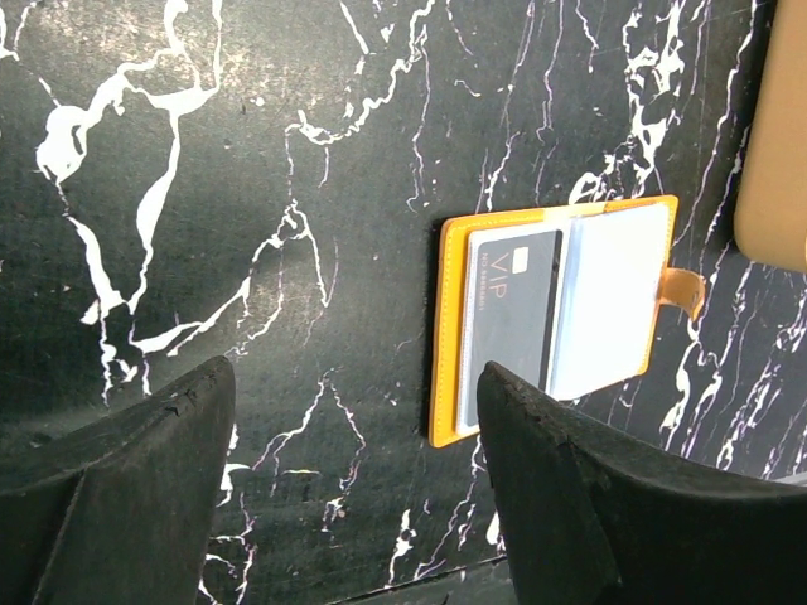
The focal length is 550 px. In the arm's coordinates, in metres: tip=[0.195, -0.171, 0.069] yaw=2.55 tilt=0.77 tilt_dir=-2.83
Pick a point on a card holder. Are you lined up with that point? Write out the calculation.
Card holder: at (614, 284)
Where the gripper would land if it went straight down: (275, 317)
Gap right in the image ≈ 0.176 m
Gap up in the image ≈ -0.008 m (as if seen from straight overhead; perspective puts the point's pixel above the landing spot)
Image right, in the arm's axes = (cos(yaw), sin(yaw)) = (cos(2.55), sin(2.55)) = (-0.830, 0.558)
Image up, in the arm's axes = (-sin(yaw), cos(yaw)) = (-0.558, -0.830)
Move = gap right · image right + gap up · image up = 0.176 · (-0.830, 0.558) + (-0.008) · (-0.558, -0.830) = (-0.142, 0.105) m
Target = tip + move = (0.195, -0.171) + (-0.142, 0.105) = (0.053, -0.066) m
Length of the move = √((-0.142)² + 0.105²) = 0.177 m
Lined up (within 0.02 m)? 0.177 ≥ 0.02, so no
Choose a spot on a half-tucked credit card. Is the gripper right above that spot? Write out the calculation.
Half-tucked credit card: at (515, 252)
Where the gripper would land if it went straight down: (275, 317)
Gap right in the image ≈ 0.105 m
Gap up in the image ≈ 0.015 m
Image right, in the arm's axes = (cos(yaw), sin(yaw)) = (cos(2.55), sin(2.55)) = (-0.830, 0.558)
Image up, in the arm's axes = (-sin(yaw), cos(yaw)) = (-0.558, -0.830)
Move = gap right · image right + gap up · image up = 0.105 · (-0.830, 0.558) + 0.015 · (-0.558, -0.830) = (-0.096, 0.046) m
Target = tip + move = (0.195, -0.171) + (-0.096, 0.046) = (0.099, -0.125) m
Length of the move = √((-0.096)² + 0.046²) = 0.106 m
Lined up (within 0.02 m)? 0.106 ≥ 0.02, so no
